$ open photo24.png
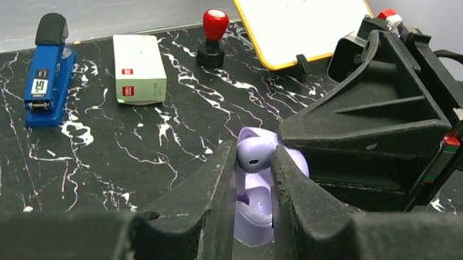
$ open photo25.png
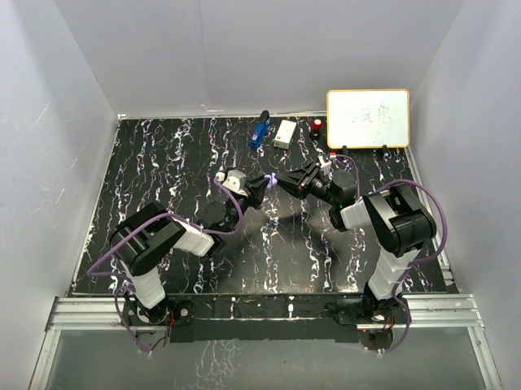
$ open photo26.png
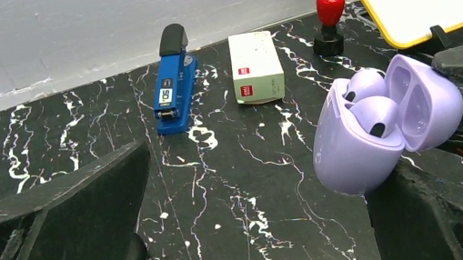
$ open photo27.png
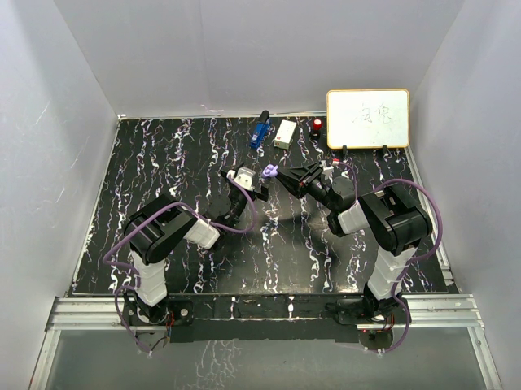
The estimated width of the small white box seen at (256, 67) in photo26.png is 53 millimeters.
